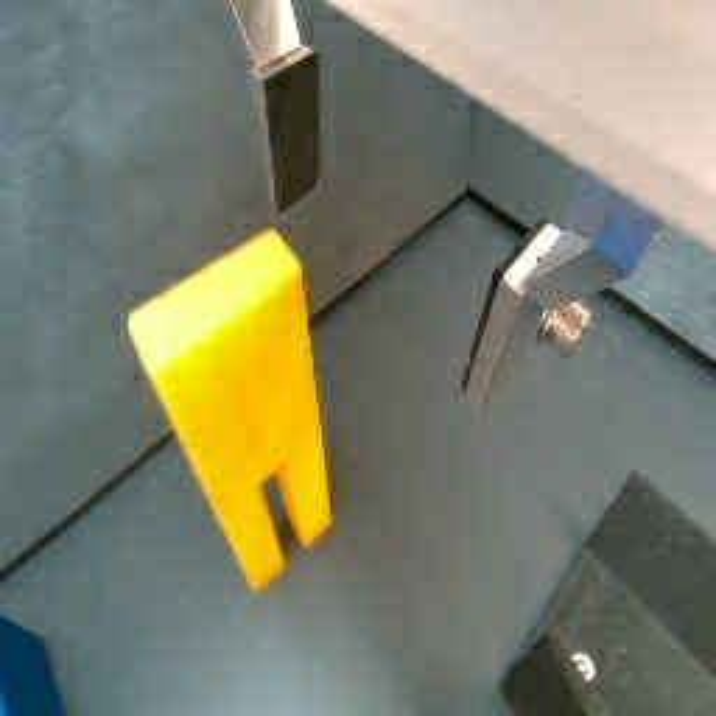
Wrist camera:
Check: the surface at (144, 641) nearer than 5.5 inches to camera? Yes or no?

no

How far away from the viewer does the surface at (527, 202) sit?

14.6 inches

How far away does the surface at (563, 588) sit from the point where this was shot?

9.0 inches

How far is it from the surface at (527, 202) over to the surface at (345, 625)?

11.5 inches

Estimate depth: the surface at (23, 644).

8.3 inches

